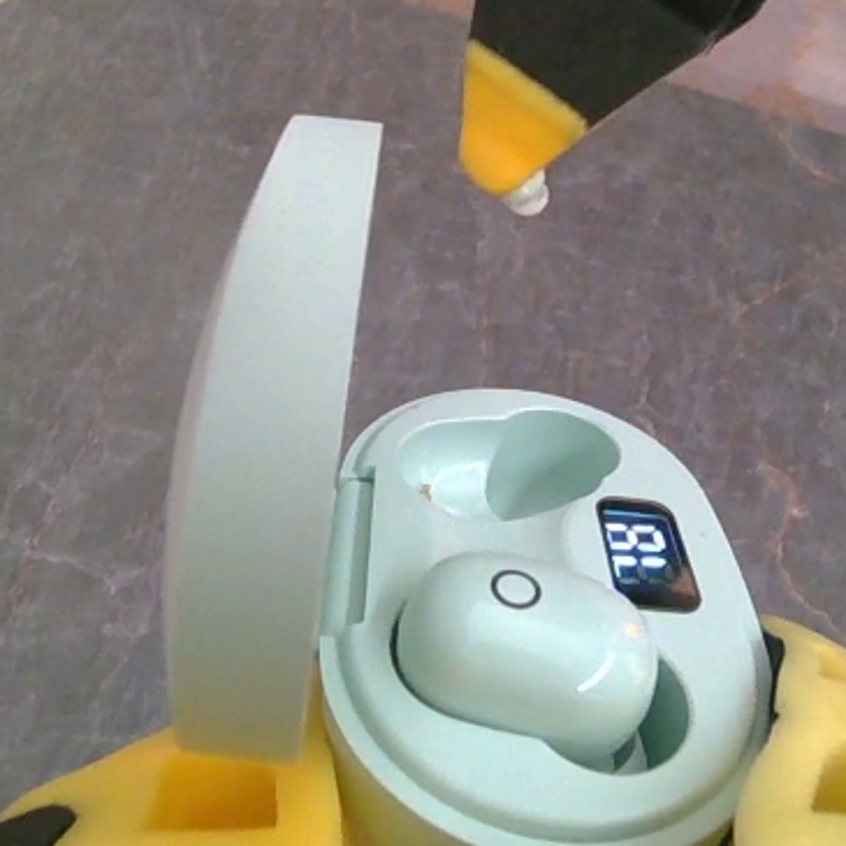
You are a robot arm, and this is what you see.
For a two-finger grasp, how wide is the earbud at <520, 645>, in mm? About 14mm.
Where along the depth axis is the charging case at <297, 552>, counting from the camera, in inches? 2.4in or so.
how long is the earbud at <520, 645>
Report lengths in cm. It comes to about 2.0cm.
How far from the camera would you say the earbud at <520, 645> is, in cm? Roughly 6.8cm.
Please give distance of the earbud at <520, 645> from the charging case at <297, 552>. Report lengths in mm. They're about 18mm apart.
